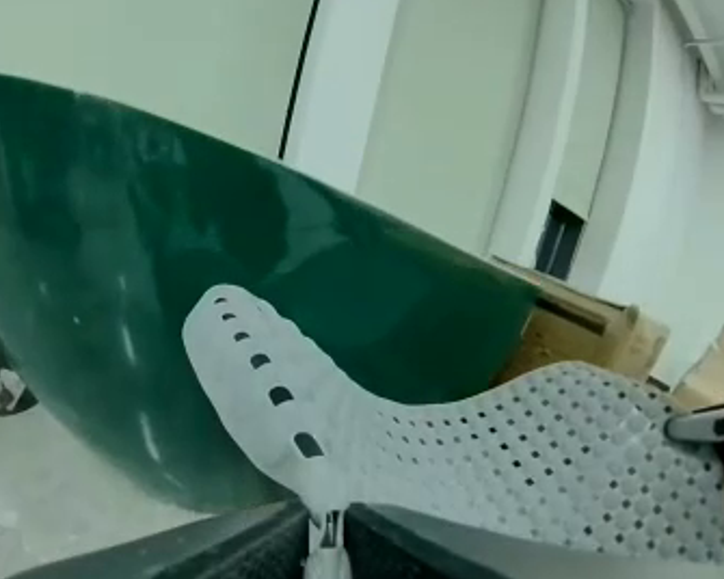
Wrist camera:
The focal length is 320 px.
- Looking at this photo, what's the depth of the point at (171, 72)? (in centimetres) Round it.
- Approximately 82 centimetres.
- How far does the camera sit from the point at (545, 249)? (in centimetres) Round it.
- Approximately 201 centimetres.
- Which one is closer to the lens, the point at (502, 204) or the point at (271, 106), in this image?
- The point at (271, 106).
